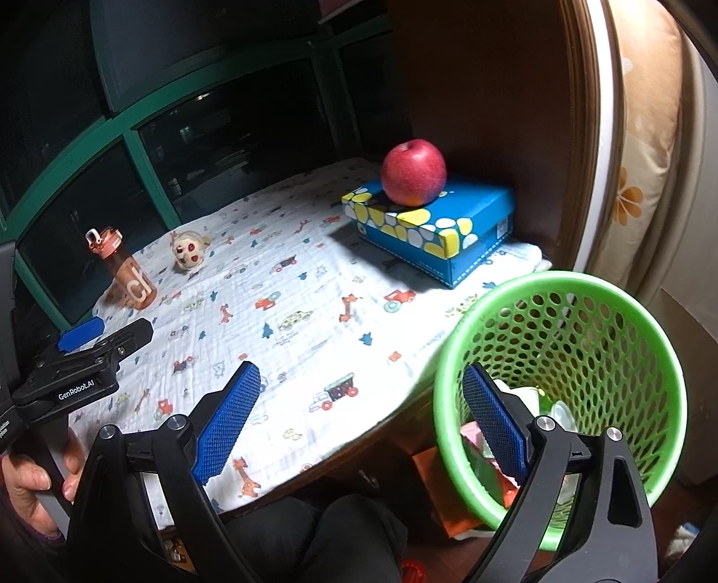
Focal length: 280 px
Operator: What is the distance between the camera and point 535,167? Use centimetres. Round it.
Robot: 28
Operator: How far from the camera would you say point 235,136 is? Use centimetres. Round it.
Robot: 67
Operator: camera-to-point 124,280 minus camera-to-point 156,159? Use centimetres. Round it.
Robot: -10
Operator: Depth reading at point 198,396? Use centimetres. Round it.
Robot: 31
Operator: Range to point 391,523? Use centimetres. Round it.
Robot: 28
